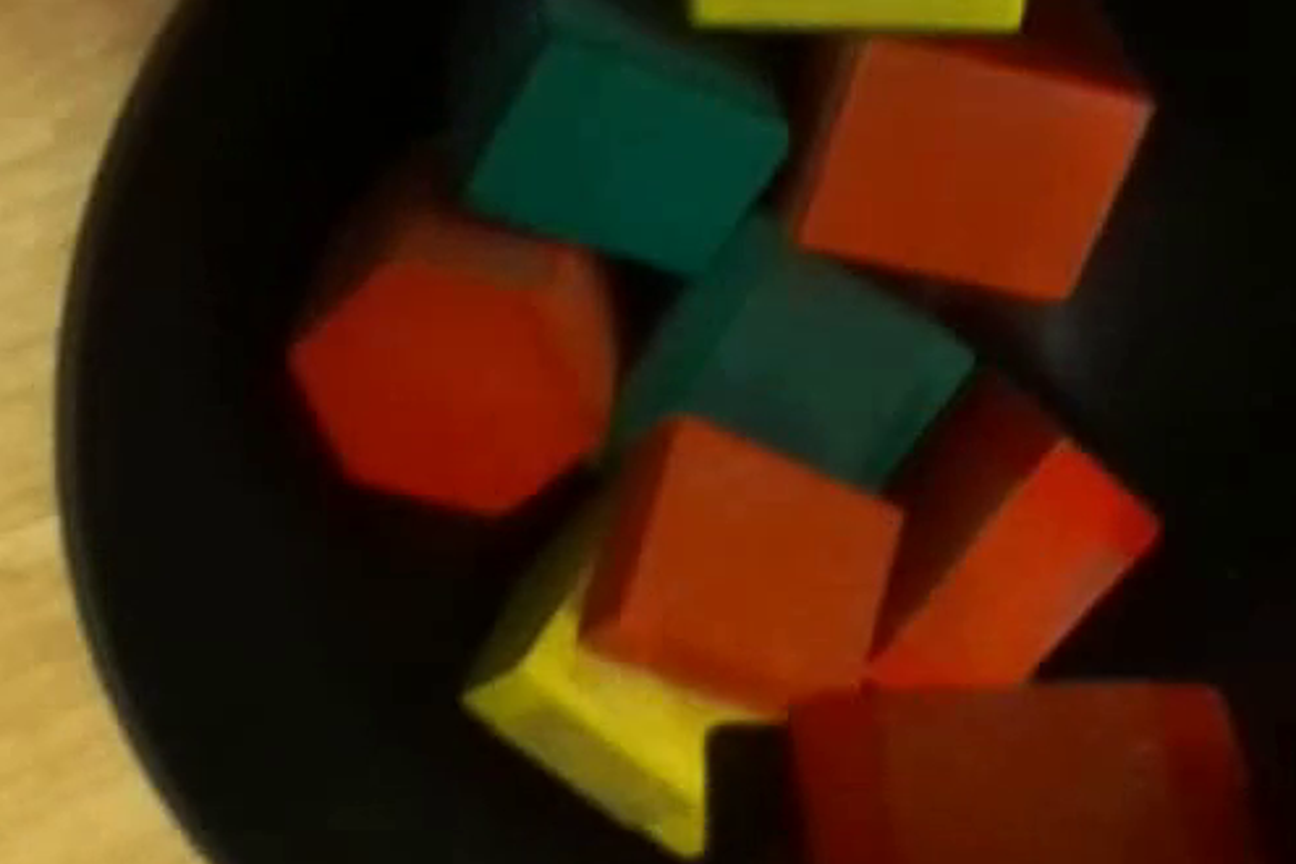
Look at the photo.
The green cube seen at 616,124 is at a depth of 21.5 cm.
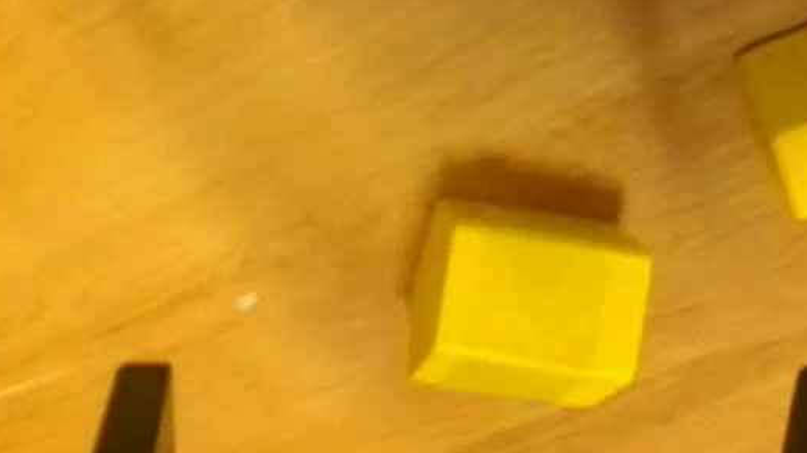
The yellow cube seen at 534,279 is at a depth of 22.2 cm.
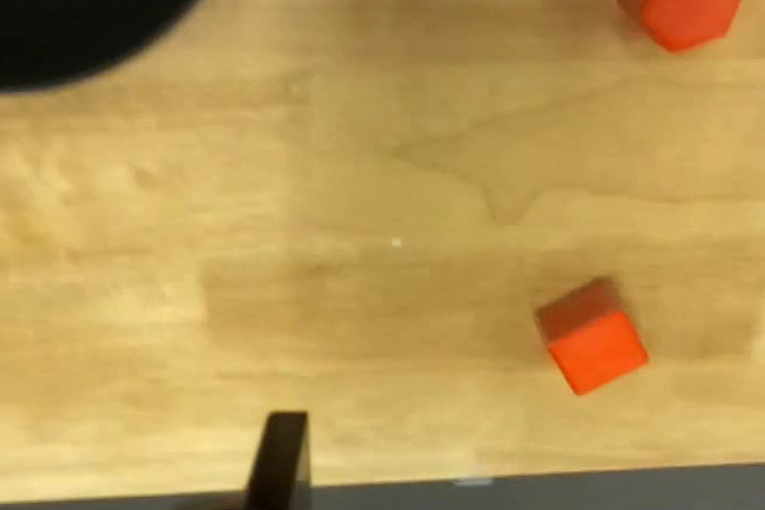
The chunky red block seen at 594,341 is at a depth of 38.9 cm.
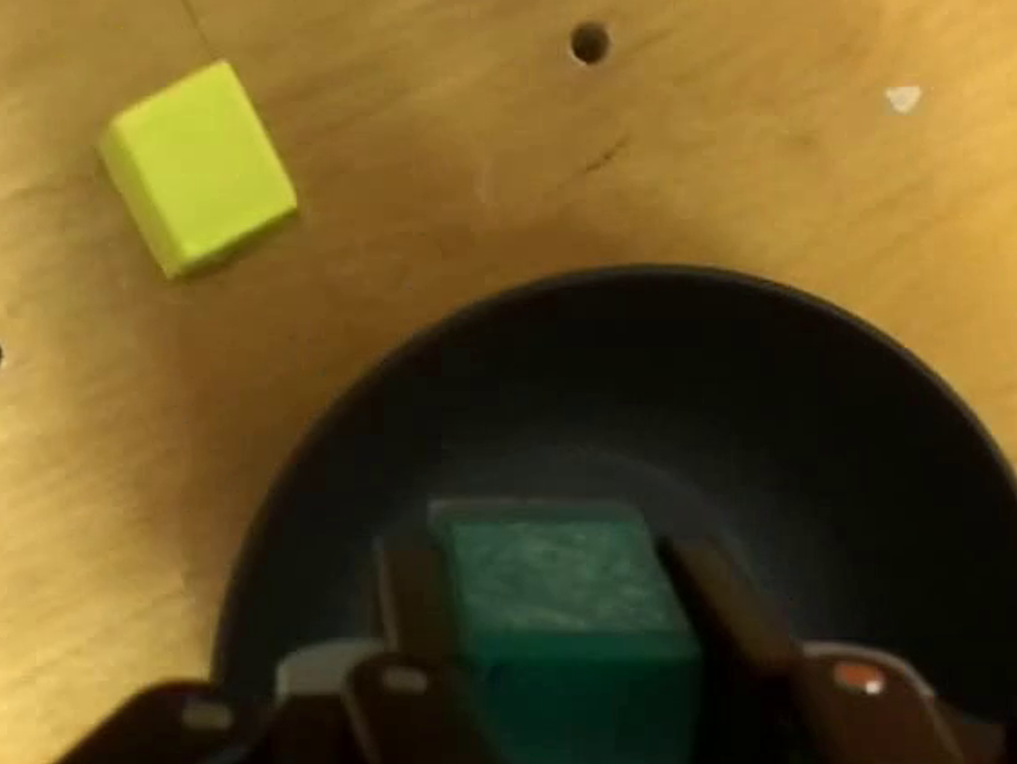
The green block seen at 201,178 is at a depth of 27.8 cm.
